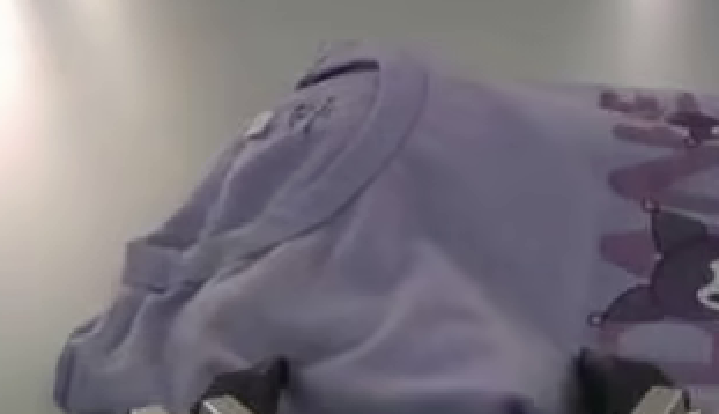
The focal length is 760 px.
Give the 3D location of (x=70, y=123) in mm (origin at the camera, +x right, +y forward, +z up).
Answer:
(-144, 388, 42)

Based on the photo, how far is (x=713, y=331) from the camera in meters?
0.21

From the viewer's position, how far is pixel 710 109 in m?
0.28

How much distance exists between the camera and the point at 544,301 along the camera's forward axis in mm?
227

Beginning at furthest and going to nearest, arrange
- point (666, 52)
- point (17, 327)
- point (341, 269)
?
1. point (666, 52)
2. point (17, 327)
3. point (341, 269)

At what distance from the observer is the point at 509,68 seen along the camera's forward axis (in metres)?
0.38

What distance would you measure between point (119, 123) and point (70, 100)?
4.6cm

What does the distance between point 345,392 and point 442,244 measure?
0.06m

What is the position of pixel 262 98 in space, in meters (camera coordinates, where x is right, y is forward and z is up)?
(-0.048, 0.387, 0.055)

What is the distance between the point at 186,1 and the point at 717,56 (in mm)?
330

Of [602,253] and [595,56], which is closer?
[602,253]

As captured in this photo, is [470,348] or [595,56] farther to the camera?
[595,56]

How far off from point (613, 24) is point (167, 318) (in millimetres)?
291

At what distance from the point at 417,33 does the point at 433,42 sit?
1.7 cm

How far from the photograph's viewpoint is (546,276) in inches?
9.16

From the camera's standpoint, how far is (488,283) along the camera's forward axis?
23.4cm

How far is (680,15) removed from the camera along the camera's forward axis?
40.8cm

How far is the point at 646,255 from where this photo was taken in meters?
0.23

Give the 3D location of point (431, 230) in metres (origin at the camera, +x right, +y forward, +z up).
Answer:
(0.024, 0.248, -0.008)

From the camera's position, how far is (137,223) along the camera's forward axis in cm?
31.5

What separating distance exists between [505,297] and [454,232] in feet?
0.09

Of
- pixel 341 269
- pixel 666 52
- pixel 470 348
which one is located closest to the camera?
pixel 470 348

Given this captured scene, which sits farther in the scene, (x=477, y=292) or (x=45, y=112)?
(x=45, y=112)
